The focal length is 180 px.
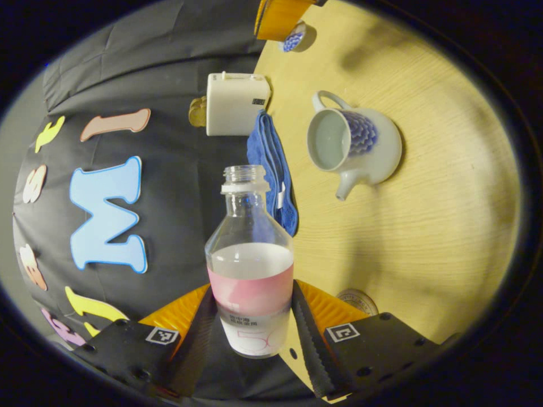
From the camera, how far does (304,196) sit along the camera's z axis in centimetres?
32.7

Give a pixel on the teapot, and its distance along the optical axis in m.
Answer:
(353, 146), 0.122 m

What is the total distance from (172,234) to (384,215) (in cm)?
48.9

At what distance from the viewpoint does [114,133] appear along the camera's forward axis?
16.78 inches

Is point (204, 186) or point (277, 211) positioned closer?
point (277, 211)

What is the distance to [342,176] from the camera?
0.150m

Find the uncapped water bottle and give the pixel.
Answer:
(251, 260)

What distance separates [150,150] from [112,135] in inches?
8.18

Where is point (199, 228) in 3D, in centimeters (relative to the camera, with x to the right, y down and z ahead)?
(-20.1, 8.1, 47.1)

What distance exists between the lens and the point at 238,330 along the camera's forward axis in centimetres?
10.2

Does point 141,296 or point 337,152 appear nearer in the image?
point 337,152

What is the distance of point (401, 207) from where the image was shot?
0.488 feet

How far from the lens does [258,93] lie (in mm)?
372

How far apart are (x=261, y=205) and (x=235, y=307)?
7.8 cm

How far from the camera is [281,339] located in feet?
0.387

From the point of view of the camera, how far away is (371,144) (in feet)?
0.411

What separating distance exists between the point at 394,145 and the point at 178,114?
2.218ft

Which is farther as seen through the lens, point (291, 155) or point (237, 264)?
point (291, 155)

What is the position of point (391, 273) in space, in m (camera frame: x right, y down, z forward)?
(0.137, 0.086, 0.154)
